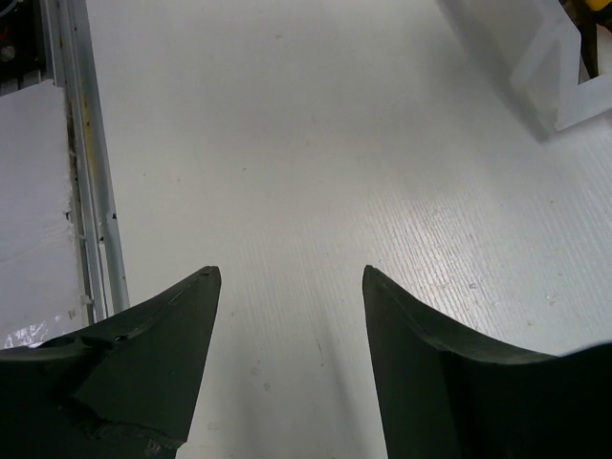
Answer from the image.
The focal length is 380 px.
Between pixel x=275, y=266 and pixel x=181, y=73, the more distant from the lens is pixel x=181, y=73.
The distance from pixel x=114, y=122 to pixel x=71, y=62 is 10.9 cm.
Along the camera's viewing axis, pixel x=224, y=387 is 30.4 cm out.
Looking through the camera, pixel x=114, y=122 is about 38.7 cm away.
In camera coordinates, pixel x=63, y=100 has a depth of 40.2 cm.
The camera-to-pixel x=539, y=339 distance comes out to 27.2 cm.
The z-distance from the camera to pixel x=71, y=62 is 42.0 cm.
